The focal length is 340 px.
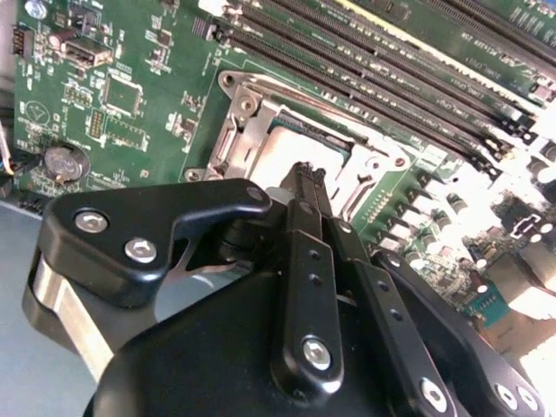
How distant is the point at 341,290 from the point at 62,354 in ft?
0.441

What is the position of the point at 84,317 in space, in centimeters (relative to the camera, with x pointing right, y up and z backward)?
(-3.8, -2.2, -6.8)

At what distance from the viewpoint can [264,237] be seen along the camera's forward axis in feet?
0.376

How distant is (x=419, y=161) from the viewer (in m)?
0.175

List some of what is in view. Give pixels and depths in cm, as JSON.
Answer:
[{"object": "cpu", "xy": [303, 140], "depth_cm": 16.5}]

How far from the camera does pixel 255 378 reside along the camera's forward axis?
61 mm

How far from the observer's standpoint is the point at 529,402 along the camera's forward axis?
81mm

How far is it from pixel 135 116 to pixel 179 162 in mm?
32

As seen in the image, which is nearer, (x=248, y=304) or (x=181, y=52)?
(x=248, y=304)

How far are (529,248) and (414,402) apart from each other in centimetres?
18.1

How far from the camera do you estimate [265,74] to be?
0.157m

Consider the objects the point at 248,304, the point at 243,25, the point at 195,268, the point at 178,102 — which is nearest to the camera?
the point at 248,304

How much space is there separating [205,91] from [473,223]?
0.531ft

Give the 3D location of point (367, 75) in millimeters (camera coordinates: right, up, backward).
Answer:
(40, 58, -151)

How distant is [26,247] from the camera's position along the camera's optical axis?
18.6 cm

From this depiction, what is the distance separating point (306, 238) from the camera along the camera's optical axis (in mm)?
98

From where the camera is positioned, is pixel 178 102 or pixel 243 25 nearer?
pixel 243 25

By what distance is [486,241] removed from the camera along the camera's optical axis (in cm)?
20.0
